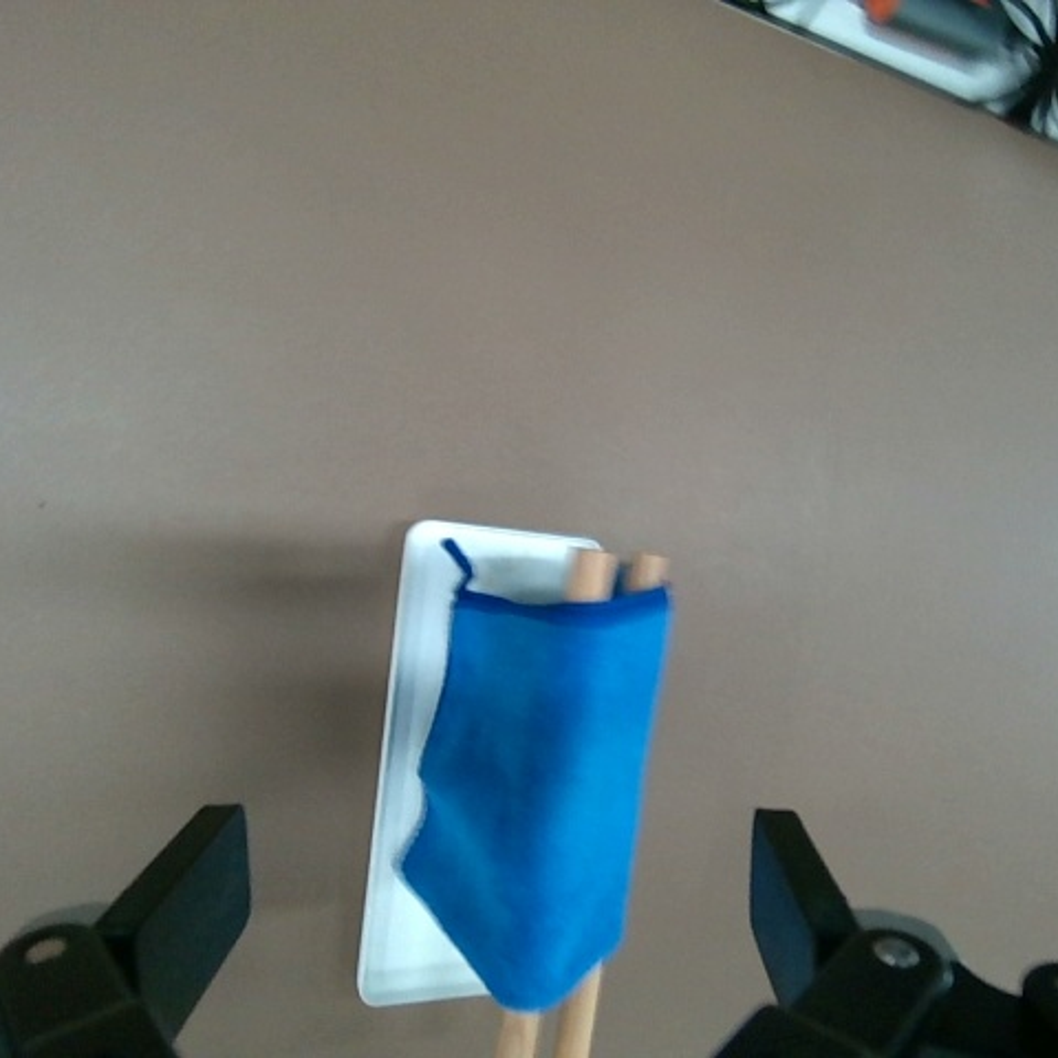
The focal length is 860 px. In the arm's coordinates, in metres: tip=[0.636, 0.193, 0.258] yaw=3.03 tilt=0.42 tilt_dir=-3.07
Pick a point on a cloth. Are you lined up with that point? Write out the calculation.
Cloth: pixel (519, 858)
Spot straight below the gripper: (312, 667)
Offset right in the image ≈ 0.057 m
Offset up in the image ≈ -0.060 m
Image right, in the arm's axes = (cos(yaw), sin(yaw)) = (cos(3.03), sin(3.03)) = (-0.994, 0.111)
Image up, in the arm's axes = (-sin(yaw), cos(yaw)) = (-0.111, -0.994)
Move = offset right × image right + offset up × image up = 0.057 × (-0.994, 0.111) + (-0.060) × (-0.111, -0.994) = (-0.050, 0.066) m
Goal = tip + move = (0.636, 0.193) + (-0.050, 0.066) = (0.586, 0.259) m
Distance to move = √((-0.050)² + 0.066²) = 0.083 m
Lined up (within 0.02 m)? 0.083 ≥ 0.02, so no
